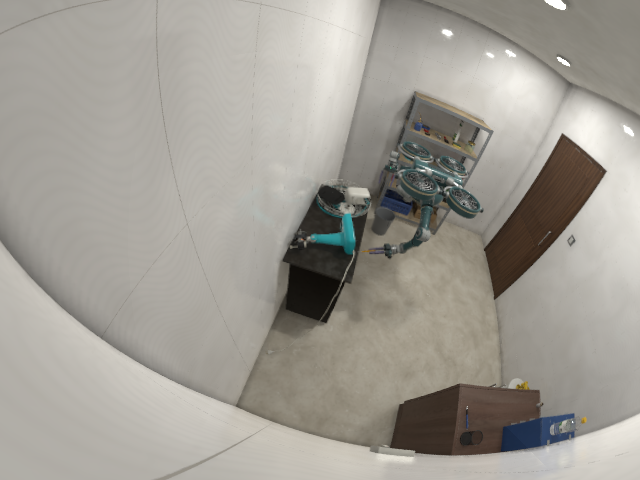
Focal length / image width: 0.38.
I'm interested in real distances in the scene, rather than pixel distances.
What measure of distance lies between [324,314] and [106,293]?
159.1 centimetres

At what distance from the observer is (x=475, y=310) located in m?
2.329

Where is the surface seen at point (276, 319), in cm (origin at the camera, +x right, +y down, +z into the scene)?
(-37.2, 68.0, 199.1)

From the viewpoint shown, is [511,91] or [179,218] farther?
[511,91]

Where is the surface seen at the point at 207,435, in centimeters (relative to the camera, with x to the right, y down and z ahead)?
(-8.2, 14.3, 12.5)

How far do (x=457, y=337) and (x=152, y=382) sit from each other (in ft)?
8.480

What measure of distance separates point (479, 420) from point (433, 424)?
0.941ft

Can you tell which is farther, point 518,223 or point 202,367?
point 518,223

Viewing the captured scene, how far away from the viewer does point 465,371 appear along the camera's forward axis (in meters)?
1.828

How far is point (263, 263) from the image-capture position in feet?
3.865

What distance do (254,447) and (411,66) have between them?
3.046 meters

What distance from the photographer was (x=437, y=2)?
1.390 m

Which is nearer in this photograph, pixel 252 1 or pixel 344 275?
pixel 252 1

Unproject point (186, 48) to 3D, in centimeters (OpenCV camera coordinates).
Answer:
(-21.9, -31.3, 27.0)

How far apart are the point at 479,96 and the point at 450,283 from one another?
2.225m

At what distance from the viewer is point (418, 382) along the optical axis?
1.745 metres

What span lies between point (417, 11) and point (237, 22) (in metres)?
2.610

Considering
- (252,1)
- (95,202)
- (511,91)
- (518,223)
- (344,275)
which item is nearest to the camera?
(95,202)

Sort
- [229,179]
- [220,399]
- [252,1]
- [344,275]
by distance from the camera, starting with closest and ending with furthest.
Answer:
[252,1] → [229,179] → [220,399] → [344,275]

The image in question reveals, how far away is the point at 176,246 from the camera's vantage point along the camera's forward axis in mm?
464

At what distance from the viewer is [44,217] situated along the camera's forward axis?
15.3 cm

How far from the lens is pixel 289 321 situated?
1999mm

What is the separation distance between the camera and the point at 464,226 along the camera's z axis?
328.6 cm
